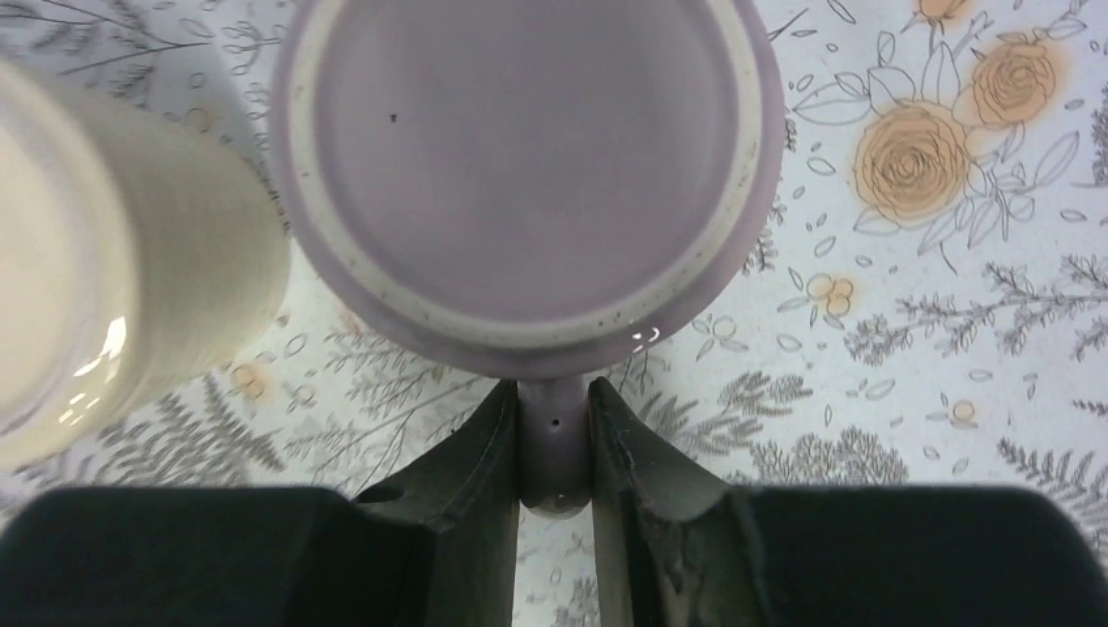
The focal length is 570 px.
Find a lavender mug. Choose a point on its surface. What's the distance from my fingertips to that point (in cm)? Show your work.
Where the fingertips would meet: pixel (556, 389), depth: about 14.9 cm
Lavender mug: pixel (528, 144), depth: about 11.7 cm
Forward = object depth - fingertip depth = 11.7 - 14.9 = -3.2 cm
Right of the fingertips: about -0.6 cm
Down from the fingertips: about -5.5 cm
Distance = sqrt(forward^2 + right^2 + down^2) = sqrt((-3.2)^2 + (-0.6)^2 + (-5.5)^2) = 6.4 cm
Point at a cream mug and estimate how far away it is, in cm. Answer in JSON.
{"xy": [144, 242], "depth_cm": 12.7}
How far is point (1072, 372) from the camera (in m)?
0.203
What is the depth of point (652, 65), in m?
0.115
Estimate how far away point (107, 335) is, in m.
0.126
